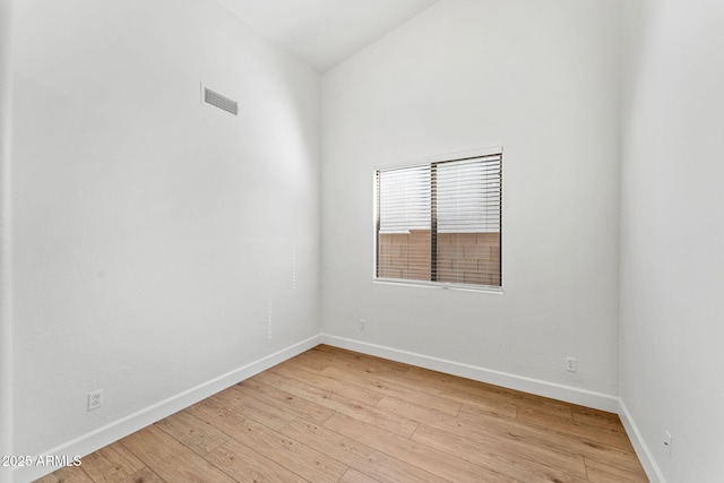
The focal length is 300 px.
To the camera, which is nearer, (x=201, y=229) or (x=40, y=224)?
(x=40, y=224)

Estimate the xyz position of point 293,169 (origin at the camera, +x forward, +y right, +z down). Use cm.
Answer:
(338, -77, -81)

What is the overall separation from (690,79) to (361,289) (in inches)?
114

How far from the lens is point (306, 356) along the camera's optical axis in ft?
11.0

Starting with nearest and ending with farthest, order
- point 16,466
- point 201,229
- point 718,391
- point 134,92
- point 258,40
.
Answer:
point 718,391
point 16,466
point 134,92
point 201,229
point 258,40

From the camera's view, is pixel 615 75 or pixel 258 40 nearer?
pixel 615 75

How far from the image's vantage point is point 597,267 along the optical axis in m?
2.32

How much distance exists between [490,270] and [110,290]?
296cm

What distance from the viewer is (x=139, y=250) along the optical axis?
209 centimetres

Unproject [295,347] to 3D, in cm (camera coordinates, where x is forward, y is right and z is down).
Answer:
(339, -75, 120)

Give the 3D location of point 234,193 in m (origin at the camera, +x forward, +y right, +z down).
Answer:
(2.74, -1.16, -0.43)

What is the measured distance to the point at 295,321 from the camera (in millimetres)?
3412

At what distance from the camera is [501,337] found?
8.79ft

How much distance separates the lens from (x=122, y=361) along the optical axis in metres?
1.99

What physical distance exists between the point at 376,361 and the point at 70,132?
3.07 m

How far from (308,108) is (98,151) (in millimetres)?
2246

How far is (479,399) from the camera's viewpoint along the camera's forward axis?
2463 millimetres

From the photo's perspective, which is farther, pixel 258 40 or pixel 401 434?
pixel 258 40

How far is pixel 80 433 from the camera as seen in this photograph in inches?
71.0

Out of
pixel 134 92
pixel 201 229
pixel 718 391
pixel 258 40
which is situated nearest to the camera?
pixel 718 391

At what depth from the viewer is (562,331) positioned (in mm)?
2438

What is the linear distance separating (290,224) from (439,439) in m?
2.41

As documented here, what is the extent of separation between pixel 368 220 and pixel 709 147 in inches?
103
